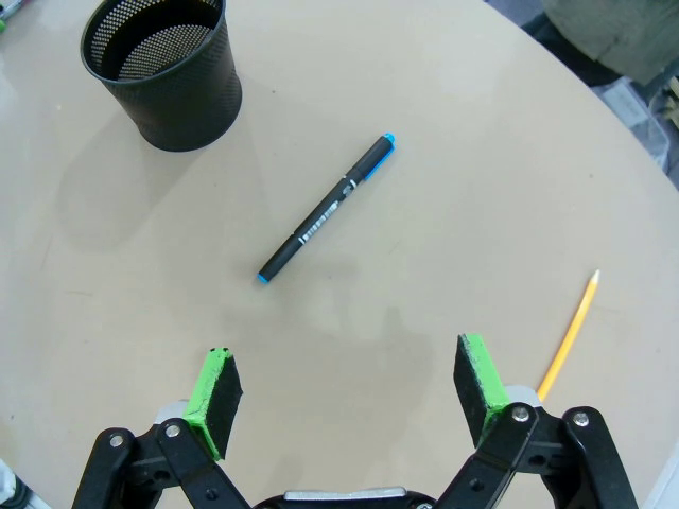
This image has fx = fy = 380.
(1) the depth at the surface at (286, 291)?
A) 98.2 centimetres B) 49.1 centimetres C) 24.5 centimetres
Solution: C
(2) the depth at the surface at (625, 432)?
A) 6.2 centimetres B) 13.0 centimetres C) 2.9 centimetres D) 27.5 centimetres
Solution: D
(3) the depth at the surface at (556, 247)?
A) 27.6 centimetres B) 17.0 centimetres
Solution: A
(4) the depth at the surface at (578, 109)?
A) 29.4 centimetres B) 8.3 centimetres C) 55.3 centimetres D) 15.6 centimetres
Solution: A
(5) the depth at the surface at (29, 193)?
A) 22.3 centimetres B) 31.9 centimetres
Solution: A
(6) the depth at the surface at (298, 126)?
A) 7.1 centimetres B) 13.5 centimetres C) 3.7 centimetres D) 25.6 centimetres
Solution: D
